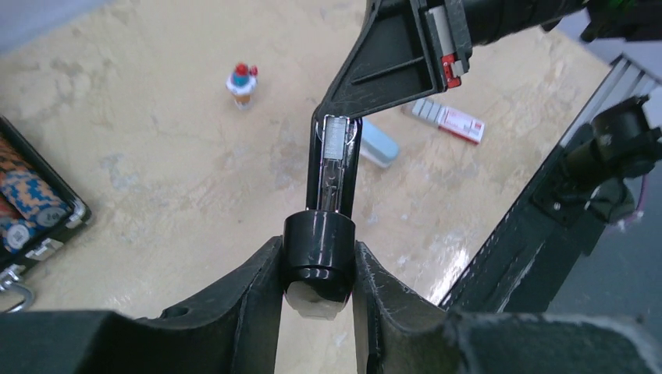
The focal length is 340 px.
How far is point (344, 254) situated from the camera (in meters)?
0.13

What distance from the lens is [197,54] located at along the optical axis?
1.749 ft

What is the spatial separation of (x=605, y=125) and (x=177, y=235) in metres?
0.57

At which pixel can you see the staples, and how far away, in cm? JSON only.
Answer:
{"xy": [336, 135], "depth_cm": 16.5}

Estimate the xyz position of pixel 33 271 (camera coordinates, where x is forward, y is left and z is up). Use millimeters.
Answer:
(396, 361, -98)

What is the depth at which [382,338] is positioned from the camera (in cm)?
7.0

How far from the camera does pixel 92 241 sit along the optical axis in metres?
0.42

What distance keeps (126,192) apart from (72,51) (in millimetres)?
257

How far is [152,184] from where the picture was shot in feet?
1.48

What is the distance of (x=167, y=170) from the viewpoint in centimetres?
46.0

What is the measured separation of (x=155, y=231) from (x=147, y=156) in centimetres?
11.1

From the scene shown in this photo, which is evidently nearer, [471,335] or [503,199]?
[471,335]

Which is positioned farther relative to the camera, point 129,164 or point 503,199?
point 503,199

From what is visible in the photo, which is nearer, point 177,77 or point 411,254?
point 411,254

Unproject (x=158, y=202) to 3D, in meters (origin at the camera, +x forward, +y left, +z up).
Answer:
(0.443, 0.237, -0.017)

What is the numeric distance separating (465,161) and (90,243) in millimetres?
532

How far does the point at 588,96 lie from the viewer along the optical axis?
1.980 ft

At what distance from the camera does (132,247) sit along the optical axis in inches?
16.50
